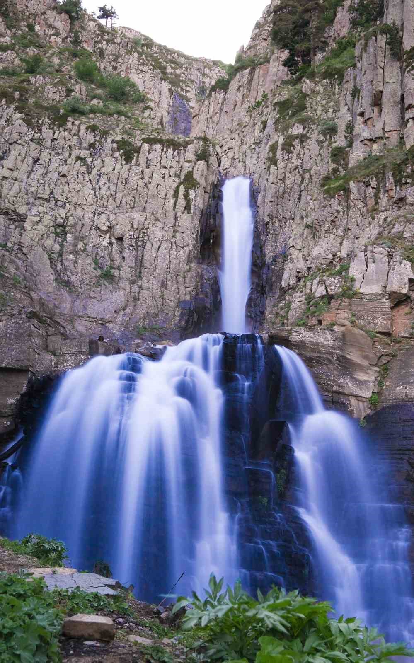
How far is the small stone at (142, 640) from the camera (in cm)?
487.9
